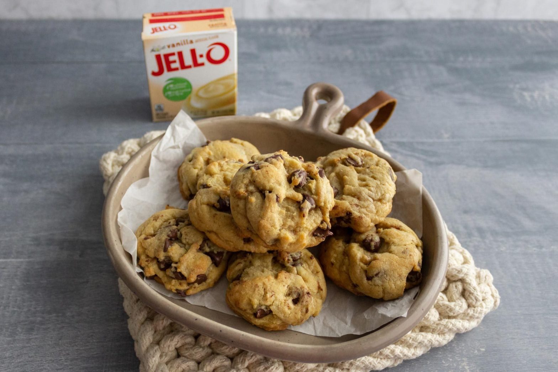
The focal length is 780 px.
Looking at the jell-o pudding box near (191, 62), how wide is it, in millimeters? 80 mm or so.
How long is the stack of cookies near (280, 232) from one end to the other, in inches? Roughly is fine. About 7 in.
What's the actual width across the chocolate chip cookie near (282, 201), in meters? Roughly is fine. About 0.07 m.
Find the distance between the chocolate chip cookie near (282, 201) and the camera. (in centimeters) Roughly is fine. About 50 cm.
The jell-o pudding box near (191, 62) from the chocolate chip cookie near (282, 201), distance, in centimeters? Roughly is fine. I get 24 cm.
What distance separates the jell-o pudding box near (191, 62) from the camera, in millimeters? It's about 691 mm away.
